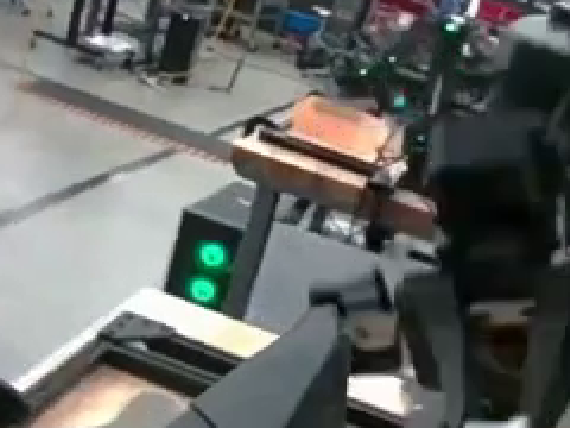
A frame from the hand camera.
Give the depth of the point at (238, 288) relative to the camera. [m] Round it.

That's 1.99 meters.

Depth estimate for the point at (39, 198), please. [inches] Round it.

139 inches.

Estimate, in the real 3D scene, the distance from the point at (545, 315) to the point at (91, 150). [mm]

Somewhere around 4208 millimeters.

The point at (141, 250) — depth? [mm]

Approximately 3277 millimeters.

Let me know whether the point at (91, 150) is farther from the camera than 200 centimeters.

yes

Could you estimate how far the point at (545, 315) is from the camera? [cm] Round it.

The depth is 32 centimeters.

